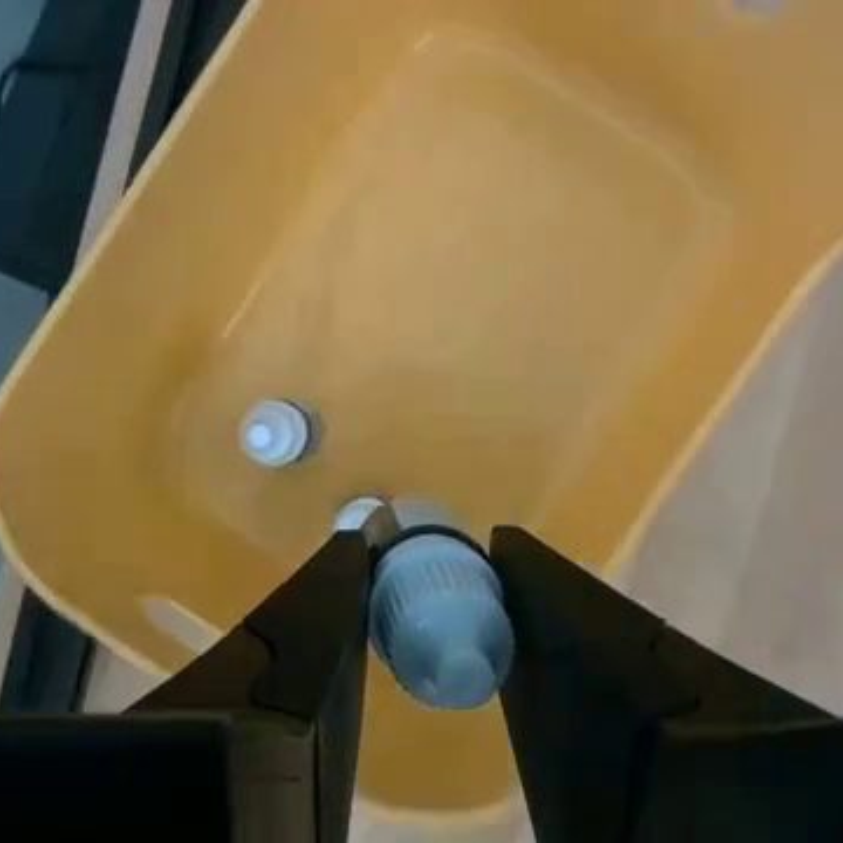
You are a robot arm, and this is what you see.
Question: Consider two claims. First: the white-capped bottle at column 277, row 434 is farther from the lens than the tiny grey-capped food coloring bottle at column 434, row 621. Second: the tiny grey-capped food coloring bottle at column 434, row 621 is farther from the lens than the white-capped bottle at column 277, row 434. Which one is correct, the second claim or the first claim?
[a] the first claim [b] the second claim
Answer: a

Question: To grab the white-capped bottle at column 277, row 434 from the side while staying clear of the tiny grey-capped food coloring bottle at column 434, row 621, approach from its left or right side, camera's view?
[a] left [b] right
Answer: a

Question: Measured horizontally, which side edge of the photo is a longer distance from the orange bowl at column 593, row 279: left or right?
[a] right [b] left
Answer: b

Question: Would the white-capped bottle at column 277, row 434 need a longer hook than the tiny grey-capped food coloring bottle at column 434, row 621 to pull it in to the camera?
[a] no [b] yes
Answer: b

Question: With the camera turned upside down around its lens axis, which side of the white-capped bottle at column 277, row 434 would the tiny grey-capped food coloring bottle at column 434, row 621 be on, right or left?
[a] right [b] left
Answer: b

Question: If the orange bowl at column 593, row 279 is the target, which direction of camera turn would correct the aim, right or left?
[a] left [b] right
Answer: b

